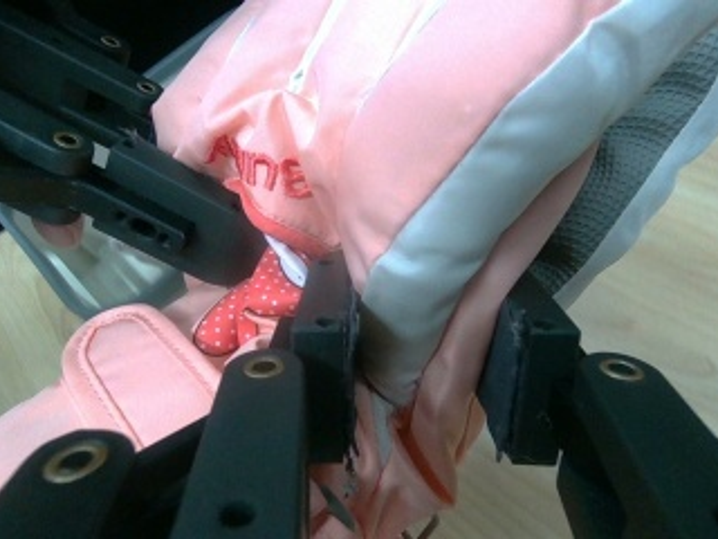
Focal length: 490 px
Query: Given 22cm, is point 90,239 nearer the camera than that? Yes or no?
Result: no
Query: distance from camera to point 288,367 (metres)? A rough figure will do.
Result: Seen from the camera, point 288,367 lies at a depth of 0.07m.
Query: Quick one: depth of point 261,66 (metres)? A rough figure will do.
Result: In this image, the depth of point 261,66 is roughly 0.10m.
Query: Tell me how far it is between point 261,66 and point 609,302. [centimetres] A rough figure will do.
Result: Straight-line distance, point 261,66 to point 609,302: 25cm.
